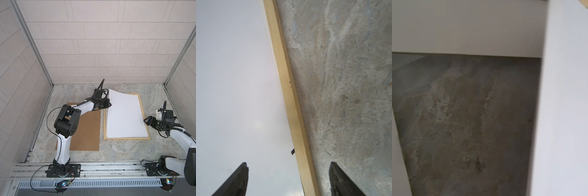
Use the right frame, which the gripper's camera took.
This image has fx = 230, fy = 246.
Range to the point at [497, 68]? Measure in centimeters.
approx. 18.9 centimeters
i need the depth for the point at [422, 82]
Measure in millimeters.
approx. 151 millimeters
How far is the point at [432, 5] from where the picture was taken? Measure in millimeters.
approx. 168 millimeters
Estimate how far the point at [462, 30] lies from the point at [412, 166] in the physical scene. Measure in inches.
approx. 3.8 inches
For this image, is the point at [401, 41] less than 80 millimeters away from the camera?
no
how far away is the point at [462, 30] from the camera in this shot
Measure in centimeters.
approx. 17.8 centimeters
